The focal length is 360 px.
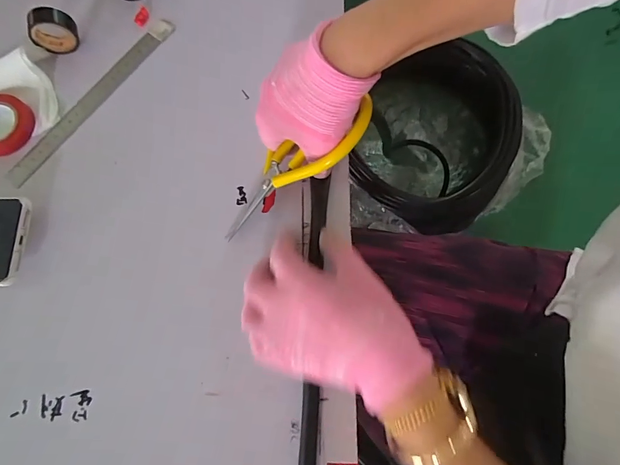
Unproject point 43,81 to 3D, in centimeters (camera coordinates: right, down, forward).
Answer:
(-26.7, -15.1, 35.8)

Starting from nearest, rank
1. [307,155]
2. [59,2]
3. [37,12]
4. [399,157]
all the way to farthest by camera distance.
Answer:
[307,155]
[37,12]
[59,2]
[399,157]

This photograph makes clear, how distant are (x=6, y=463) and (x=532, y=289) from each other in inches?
22.18

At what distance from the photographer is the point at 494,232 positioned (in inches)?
43.05

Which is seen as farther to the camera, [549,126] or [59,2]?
[549,126]

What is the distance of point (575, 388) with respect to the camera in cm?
27.0

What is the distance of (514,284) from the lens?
1.295 ft

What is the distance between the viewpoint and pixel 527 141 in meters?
1.077

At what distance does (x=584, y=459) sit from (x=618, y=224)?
185 mm

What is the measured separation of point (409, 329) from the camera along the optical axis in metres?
0.254

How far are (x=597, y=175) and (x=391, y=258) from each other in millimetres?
896

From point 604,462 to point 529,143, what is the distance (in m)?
1.056

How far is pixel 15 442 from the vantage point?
37.3cm

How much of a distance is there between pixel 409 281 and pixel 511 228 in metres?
0.845

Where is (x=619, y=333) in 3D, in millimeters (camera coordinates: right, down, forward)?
(201, 66, 235)

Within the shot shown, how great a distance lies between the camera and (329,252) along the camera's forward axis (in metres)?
0.286

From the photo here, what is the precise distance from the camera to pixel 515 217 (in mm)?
1070

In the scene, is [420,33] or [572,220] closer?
[420,33]

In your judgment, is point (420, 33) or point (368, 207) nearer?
point (420, 33)

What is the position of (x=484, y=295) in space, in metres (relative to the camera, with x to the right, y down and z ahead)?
(0.188, 0.068, 0.388)

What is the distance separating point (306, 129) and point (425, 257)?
0.721ft

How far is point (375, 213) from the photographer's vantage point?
37.98 inches

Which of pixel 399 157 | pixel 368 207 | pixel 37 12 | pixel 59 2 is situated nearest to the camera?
pixel 37 12
